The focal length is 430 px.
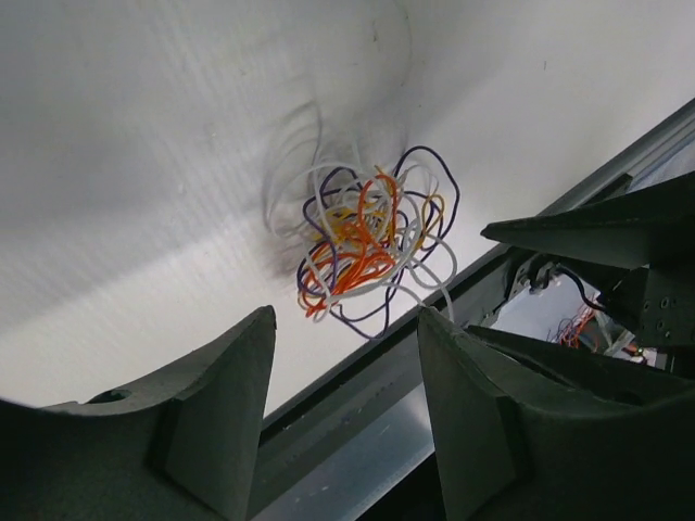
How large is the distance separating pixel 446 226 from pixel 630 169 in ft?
1.107

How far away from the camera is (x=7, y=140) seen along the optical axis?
0.117 meters

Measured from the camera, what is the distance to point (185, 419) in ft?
0.231

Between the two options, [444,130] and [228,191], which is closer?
[228,191]

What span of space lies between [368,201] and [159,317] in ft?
0.360

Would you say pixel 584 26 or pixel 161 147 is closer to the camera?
pixel 161 147

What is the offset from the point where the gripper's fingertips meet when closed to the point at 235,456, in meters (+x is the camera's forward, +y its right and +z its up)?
(-0.050, -0.025, -0.027)

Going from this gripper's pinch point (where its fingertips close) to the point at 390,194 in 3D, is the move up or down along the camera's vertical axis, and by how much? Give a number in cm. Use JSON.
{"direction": "up", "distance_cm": 5.1}

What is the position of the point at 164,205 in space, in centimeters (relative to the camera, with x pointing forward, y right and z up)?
(16.0, -7.0, 2.3)

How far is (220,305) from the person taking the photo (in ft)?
0.700

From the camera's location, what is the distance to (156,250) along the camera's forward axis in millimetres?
170

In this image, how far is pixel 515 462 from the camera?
6.3 cm

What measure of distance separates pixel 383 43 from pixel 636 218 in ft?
0.398

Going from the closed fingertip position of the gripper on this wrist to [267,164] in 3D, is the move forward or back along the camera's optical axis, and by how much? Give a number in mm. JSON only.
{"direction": "forward", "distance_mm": 28}

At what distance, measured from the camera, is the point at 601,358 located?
15.6cm

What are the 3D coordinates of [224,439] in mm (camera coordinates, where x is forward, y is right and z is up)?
(91, -27, -37)

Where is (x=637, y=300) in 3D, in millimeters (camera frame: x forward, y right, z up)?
(399, 272, -31)

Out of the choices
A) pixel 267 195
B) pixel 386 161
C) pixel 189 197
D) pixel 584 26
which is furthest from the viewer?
pixel 584 26

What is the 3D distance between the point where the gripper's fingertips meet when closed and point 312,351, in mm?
158

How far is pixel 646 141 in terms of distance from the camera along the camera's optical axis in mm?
477

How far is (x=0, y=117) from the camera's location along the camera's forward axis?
11.4 cm

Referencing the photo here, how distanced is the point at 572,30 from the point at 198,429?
291mm

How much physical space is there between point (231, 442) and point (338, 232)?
0.405ft

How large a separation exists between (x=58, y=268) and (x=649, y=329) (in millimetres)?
242

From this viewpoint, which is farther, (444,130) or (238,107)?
(444,130)

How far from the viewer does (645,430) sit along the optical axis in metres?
0.040

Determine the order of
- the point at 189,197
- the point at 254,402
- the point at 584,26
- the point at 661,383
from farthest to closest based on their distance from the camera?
the point at 584,26 → the point at 189,197 → the point at 661,383 → the point at 254,402
